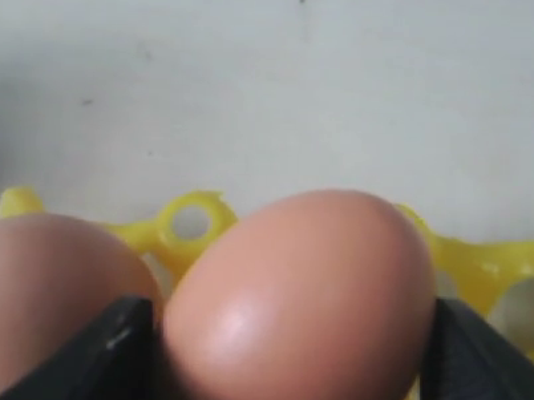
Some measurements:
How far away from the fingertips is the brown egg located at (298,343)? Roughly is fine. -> Distance is 0.03 m.
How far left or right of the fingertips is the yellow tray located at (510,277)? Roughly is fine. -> Approximately 0.06 m right.
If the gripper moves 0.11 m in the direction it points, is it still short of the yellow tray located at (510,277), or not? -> No.
